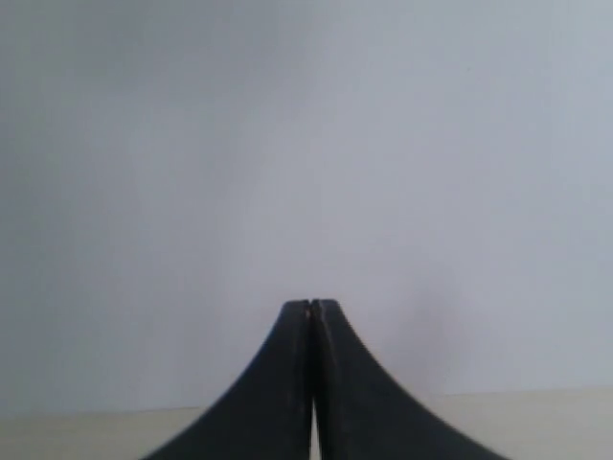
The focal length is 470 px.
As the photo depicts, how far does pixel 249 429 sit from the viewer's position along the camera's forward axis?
2.56 inches

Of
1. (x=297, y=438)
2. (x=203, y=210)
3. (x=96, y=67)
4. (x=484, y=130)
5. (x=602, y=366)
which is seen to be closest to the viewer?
(x=297, y=438)

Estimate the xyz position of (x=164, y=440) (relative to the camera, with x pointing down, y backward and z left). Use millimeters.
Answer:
(296, -609, 179)

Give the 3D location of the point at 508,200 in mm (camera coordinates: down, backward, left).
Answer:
(-13, -760, -326)

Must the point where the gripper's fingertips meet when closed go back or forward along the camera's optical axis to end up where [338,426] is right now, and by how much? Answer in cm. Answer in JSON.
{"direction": "back", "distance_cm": 5.2}

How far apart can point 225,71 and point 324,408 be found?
0.576 meters

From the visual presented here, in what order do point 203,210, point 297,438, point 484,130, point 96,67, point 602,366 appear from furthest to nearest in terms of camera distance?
point 602,366, point 484,130, point 203,210, point 96,67, point 297,438

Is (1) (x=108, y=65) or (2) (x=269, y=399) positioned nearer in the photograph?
(2) (x=269, y=399)

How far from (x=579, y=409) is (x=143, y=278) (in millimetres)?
730

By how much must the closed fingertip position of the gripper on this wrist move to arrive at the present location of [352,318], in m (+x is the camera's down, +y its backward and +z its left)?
(0.138, -0.608, -0.073)

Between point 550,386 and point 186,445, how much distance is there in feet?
3.129

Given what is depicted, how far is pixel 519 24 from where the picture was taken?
71.1 centimetres

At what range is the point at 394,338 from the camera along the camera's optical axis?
75.3 cm

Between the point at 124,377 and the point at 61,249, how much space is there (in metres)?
0.195

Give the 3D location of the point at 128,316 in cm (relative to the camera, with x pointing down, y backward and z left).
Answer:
(14.5, -63.8, 23.6)

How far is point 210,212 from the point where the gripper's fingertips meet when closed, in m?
0.542

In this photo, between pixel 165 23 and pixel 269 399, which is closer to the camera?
pixel 269 399

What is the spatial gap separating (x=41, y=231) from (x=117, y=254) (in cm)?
9.2

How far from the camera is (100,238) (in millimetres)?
610

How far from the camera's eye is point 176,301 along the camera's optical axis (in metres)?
0.652

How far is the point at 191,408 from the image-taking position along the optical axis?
0.684 metres

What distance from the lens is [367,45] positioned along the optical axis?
65.8 cm

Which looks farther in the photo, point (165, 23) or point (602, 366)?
point (602, 366)

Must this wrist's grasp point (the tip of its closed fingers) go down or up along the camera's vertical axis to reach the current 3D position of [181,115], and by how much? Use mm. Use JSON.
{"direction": "up", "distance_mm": 152}

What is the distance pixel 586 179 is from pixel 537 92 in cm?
17.7

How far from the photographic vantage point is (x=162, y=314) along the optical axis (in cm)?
65.0

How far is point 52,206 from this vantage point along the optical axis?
23.14 inches
